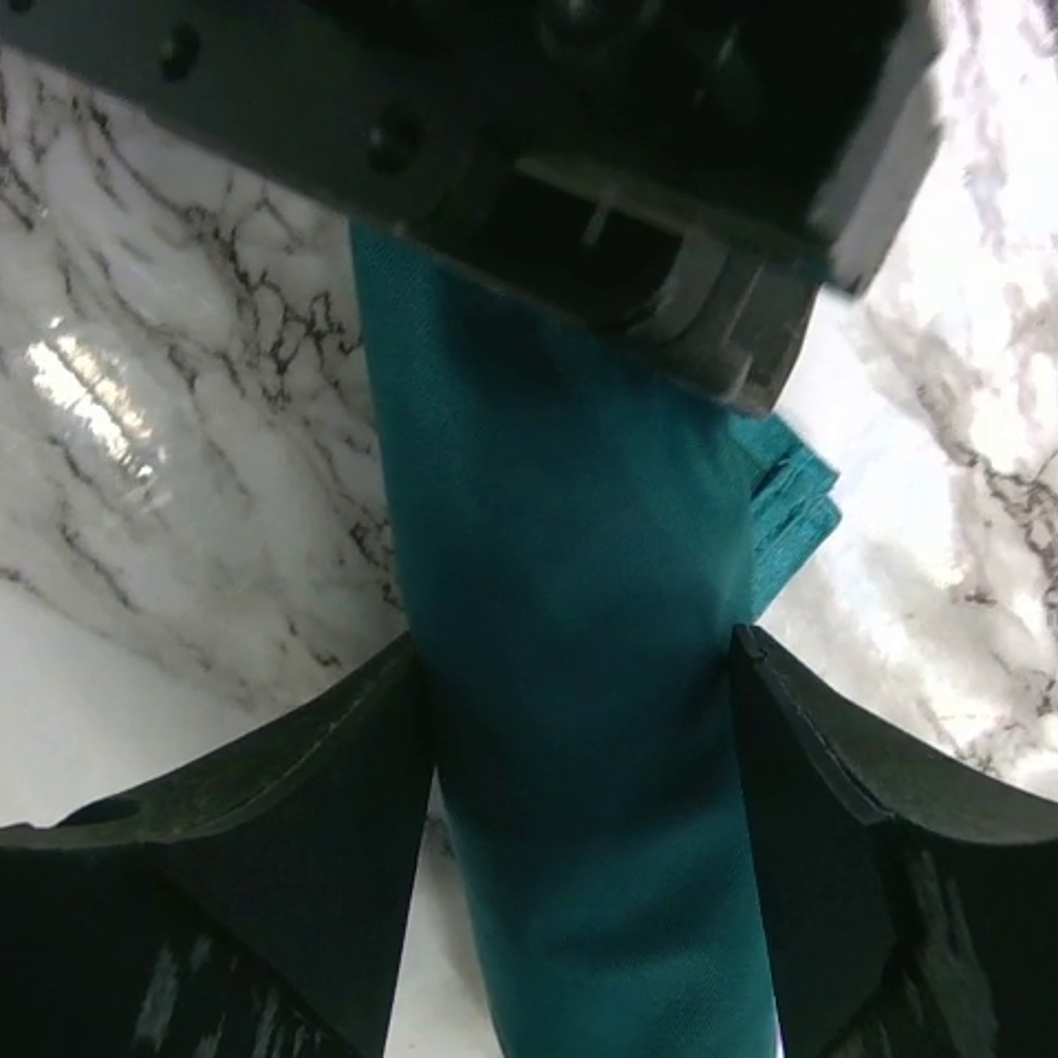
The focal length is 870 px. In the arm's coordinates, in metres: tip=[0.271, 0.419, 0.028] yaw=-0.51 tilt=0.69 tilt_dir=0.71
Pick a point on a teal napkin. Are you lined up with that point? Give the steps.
Teal napkin: at (569, 662)
Where the gripper would land if lowered straight down: (583, 648)
Error right in the image ~ -0.006 m
Error up in the image ~ 0.003 m
Image right, in the arm's axes = (cos(yaw), sin(yaw)) = (cos(-0.51), sin(-0.51)) = (0.873, -0.488)
Image up, in the arm's axes = (-sin(yaw), cos(yaw)) = (0.488, 0.873)
Move = error right * image right + error up * image up = -0.006 * (0.873, -0.488) + 0.003 * (0.488, 0.873) = (-0.004, 0.006) m
New position = tip + move = (0.271, 0.419) + (-0.004, 0.006) = (0.267, 0.425) m
Length of the move = sqrt((-0.004)**2 + 0.006**2) = 0.007 m
Lined up (within 0.02 m)? 0.007 < 0.02, so yes
